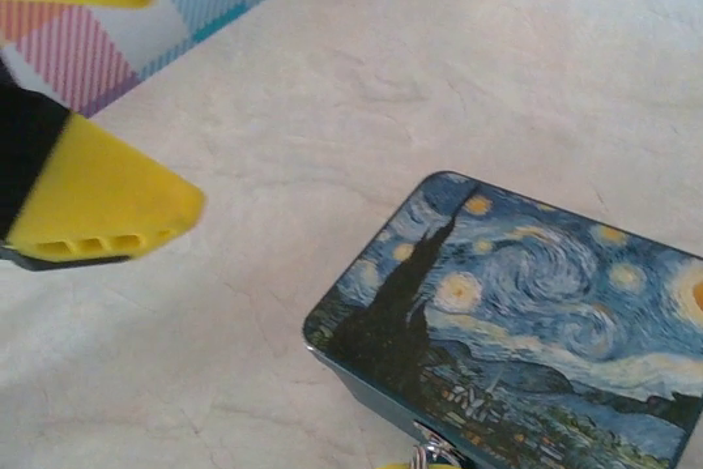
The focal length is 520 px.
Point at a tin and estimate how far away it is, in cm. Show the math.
Position in the image: (549, 314)
Edge pixels: (359, 254), (699, 416)
Apparent size = √((699 − 359)² + (416 − 254)²) = 377 px
True size ≈ 17.2 cm
Depth = focal length × true size / apparent size = 520 × 17.2 / 377 = 23.7 cm
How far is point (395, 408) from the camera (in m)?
0.235
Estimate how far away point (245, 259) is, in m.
0.396
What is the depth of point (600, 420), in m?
0.201
